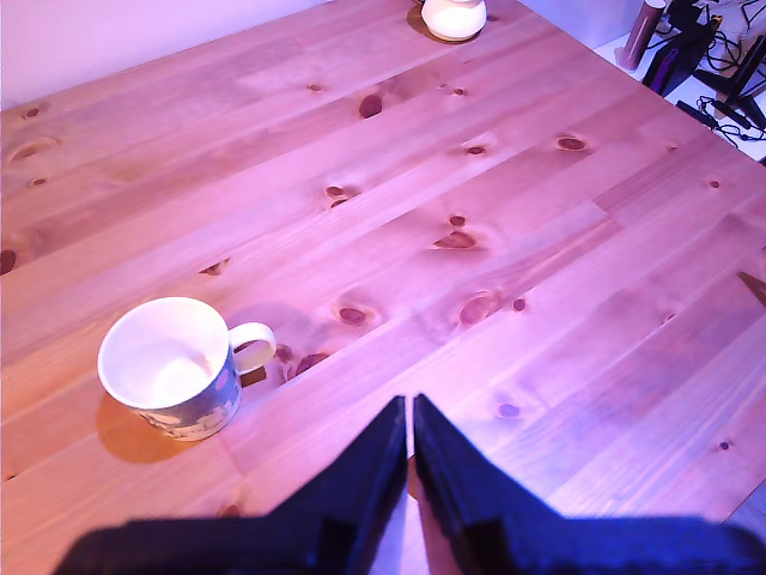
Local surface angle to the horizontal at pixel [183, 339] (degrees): 84
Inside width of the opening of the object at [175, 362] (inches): 3
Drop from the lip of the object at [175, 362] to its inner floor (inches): 3
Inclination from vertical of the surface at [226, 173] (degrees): 90
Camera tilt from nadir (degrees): 34
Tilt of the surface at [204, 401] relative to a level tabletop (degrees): 88
